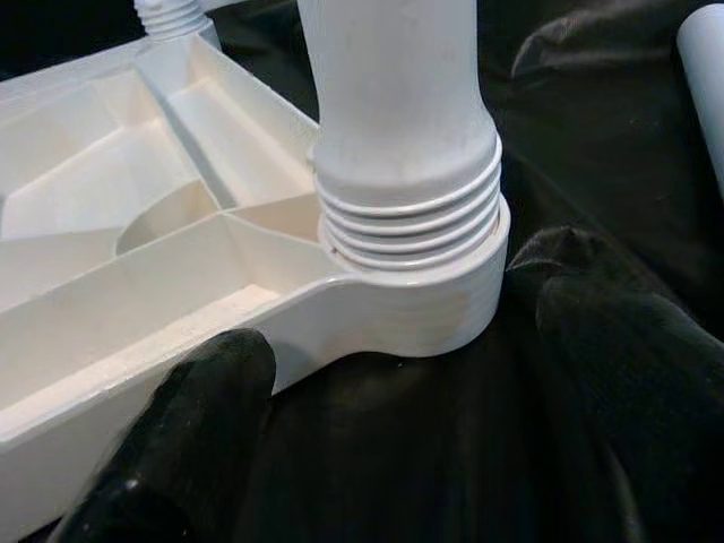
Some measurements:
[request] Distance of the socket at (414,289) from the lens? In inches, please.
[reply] 4.8 in
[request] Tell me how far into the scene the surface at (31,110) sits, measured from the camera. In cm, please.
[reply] 27.4 cm
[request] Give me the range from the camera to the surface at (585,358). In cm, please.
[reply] 8.2 cm
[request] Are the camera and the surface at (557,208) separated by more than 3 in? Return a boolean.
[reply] true
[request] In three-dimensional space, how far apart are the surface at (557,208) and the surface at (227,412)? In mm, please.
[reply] 170 mm
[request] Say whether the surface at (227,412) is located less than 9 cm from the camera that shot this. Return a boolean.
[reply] true
